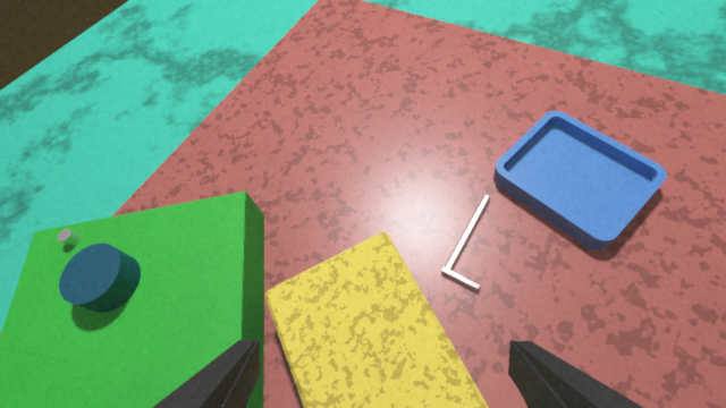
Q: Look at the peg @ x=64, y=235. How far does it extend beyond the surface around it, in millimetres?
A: 7 mm
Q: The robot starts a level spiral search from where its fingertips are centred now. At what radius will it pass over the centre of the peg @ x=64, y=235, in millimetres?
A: 189 mm
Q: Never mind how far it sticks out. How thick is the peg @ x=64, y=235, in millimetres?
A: 7 mm
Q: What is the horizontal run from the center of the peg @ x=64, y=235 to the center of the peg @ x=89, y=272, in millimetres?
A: 42 mm
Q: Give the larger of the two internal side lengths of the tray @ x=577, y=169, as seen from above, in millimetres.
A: 62 mm
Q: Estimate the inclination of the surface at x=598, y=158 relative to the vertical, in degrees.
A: 89 degrees
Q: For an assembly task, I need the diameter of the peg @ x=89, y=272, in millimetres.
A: 31 mm
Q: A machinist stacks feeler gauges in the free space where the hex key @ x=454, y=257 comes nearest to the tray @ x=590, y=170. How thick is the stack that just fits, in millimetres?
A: 10 mm
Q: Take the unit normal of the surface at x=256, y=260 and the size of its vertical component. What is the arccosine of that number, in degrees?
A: 90 degrees
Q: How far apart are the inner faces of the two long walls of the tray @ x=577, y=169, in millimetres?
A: 50 mm
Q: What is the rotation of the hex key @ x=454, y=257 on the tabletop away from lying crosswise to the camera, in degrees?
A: 58 degrees
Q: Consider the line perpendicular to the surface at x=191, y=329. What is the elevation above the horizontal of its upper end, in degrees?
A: 90 degrees
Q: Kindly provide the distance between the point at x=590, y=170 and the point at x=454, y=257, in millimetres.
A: 93 mm
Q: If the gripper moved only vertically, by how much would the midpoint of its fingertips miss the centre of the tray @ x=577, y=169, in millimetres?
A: 144 mm
